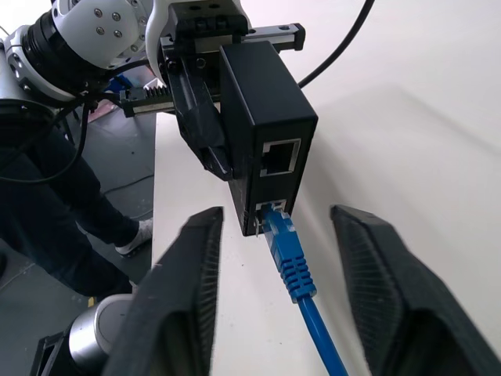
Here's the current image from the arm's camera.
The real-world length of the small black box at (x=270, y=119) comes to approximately 61 millimetres.
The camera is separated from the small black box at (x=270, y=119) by 90 millimetres.
